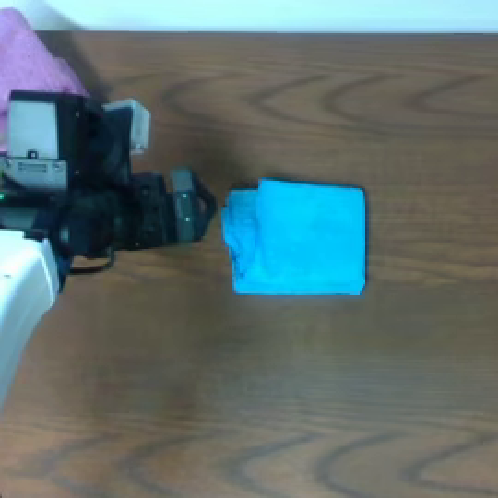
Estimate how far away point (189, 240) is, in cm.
74.6
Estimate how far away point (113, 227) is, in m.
0.708
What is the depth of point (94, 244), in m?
0.700
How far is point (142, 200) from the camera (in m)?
0.734
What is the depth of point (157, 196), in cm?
72.7
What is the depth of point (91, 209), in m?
0.680
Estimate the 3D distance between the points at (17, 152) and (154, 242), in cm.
15.0
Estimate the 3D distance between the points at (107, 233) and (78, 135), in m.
0.088
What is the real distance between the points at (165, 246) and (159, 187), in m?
0.051
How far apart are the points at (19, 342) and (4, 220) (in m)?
0.087
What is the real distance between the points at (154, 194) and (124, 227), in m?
0.039
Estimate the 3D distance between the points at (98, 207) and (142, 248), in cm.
6.7
